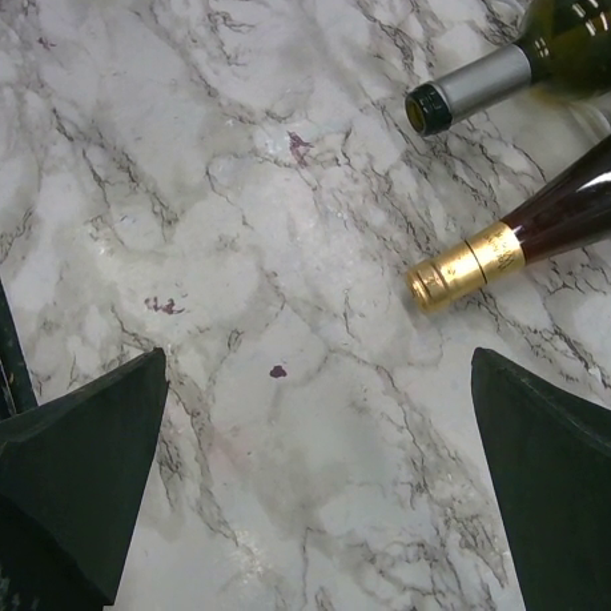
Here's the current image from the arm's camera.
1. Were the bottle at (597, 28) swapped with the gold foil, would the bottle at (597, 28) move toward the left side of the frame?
yes
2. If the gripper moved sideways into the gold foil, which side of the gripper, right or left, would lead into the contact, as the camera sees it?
right
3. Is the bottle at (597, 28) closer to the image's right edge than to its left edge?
yes
